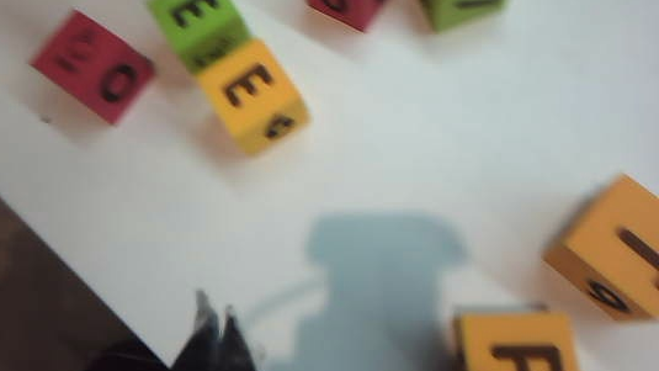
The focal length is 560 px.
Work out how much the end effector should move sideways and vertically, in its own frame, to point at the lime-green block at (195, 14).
left: 4.9 cm, down: 5.9 cm
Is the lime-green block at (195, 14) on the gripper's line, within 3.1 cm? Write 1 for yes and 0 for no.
0
